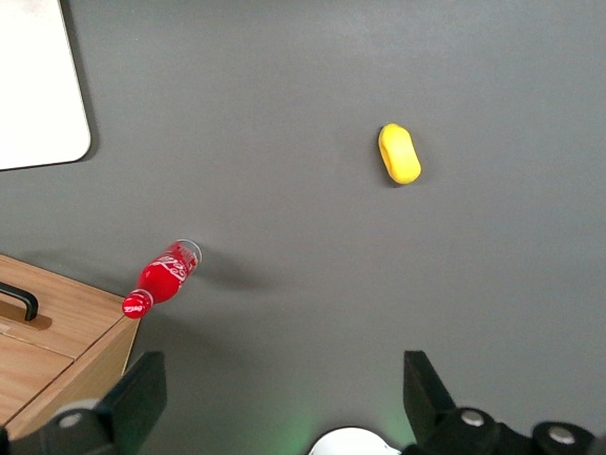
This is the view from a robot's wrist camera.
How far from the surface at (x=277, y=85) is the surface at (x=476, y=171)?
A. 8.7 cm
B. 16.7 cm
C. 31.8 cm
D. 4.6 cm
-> C. 31.8 cm
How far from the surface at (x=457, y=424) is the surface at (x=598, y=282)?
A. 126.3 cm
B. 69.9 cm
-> B. 69.9 cm
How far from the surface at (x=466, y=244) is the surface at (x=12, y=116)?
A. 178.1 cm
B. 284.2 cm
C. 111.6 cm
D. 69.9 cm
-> D. 69.9 cm
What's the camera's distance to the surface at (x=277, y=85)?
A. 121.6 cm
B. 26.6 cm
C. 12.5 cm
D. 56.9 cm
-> D. 56.9 cm
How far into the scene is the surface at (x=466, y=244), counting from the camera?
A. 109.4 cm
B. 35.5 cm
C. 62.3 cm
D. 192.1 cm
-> C. 62.3 cm
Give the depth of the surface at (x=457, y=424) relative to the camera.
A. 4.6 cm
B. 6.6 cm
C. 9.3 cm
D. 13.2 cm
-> C. 9.3 cm
